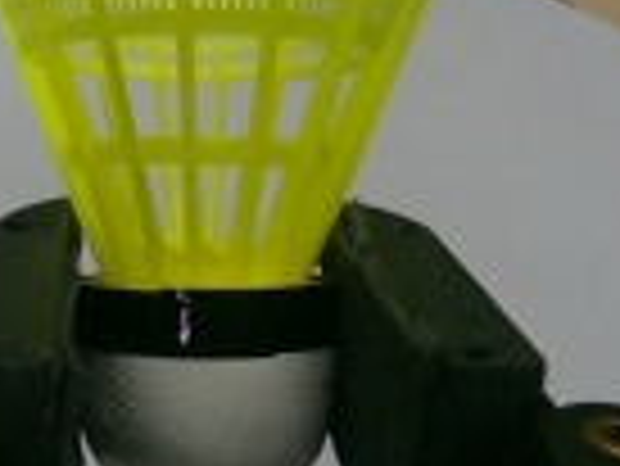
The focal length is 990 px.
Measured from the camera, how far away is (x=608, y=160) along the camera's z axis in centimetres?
34.9

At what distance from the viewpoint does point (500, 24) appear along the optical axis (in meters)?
0.377

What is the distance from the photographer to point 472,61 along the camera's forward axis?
36.1cm

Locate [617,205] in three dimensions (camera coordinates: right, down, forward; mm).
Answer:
(96, -9, 338)

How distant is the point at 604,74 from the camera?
0.373m

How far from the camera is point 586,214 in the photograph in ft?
1.090

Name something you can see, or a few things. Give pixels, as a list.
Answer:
- shuttlecock (205,24)

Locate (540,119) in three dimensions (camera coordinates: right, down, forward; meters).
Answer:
(0.075, -0.038, 0.352)

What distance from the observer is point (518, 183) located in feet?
1.092

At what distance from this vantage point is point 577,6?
432 mm

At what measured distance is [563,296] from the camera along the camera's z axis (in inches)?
12.22
